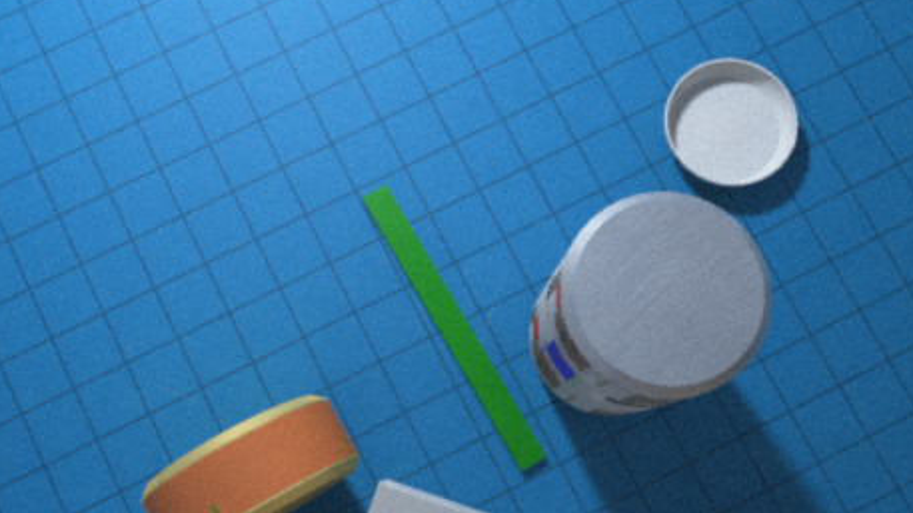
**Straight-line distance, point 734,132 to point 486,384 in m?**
0.171

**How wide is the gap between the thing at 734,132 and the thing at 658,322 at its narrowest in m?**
0.049

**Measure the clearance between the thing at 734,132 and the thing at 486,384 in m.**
0.124

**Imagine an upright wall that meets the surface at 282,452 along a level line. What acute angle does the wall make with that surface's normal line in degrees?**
30

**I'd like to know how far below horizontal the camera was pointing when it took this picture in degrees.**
76

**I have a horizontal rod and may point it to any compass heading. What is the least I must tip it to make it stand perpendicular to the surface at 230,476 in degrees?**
89

